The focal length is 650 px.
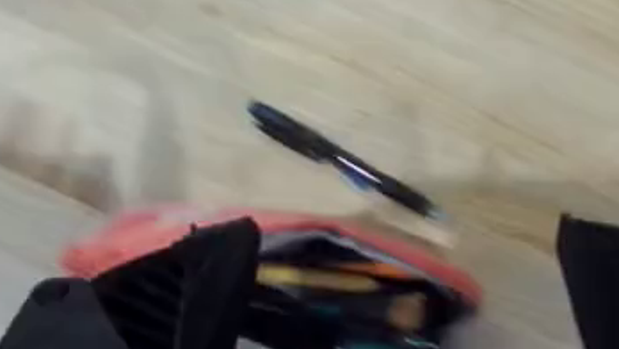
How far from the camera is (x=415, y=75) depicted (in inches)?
16.15

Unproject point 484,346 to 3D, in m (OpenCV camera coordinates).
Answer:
(0.108, 0.106, 0.388)

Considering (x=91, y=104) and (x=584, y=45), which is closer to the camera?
(x=584, y=45)

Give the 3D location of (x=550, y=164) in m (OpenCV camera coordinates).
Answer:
(0.151, -0.006, 0.392)

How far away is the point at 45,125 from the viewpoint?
0.44 meters

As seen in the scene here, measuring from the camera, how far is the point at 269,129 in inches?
16.34

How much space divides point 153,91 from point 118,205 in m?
0.07

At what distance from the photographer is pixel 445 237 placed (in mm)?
398

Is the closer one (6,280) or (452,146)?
(452,146)

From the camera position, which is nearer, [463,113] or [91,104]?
[463,113]

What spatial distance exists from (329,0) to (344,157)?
0.10 metres

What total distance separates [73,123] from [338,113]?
0.553 ft

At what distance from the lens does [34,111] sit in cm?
44.5

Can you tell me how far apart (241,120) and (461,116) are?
0.14 m

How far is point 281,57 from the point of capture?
42.5 cm

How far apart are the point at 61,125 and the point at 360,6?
0.20m

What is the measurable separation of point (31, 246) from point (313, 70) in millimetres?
209

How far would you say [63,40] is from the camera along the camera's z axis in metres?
0.45

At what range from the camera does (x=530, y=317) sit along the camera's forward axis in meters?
0.39

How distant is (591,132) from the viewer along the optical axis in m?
0.39

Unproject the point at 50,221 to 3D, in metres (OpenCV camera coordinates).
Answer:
(-0.160, 0.030, 0.436)
